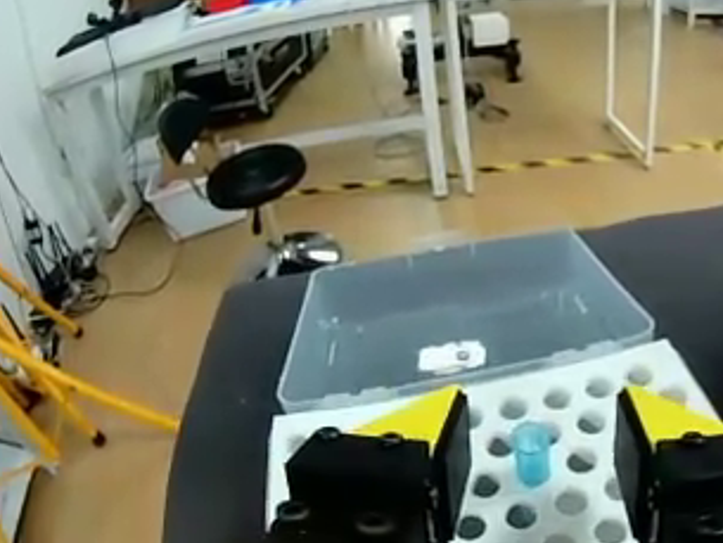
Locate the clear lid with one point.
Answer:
[456, 307]

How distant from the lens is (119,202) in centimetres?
229.0

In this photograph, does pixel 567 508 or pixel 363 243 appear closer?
pixel 567 508

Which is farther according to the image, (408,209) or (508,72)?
(508,72)

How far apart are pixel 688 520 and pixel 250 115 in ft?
10.31

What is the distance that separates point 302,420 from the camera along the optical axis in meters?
0.15

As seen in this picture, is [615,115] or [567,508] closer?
[567,508]

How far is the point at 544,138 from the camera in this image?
2.02 m

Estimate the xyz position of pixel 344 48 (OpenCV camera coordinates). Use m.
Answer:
(-0.224, -1.790, 3.890)

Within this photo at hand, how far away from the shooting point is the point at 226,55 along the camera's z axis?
2.63m

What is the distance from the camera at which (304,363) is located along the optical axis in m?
0.20

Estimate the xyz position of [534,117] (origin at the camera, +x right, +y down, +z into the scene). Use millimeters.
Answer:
(803, -734, 2207)

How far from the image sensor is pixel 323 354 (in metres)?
0.23

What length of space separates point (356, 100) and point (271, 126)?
0.52m

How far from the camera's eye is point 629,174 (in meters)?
1.66

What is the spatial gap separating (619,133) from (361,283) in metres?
2.04

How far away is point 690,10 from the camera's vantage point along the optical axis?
3101 mm

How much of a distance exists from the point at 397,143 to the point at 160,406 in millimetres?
1536
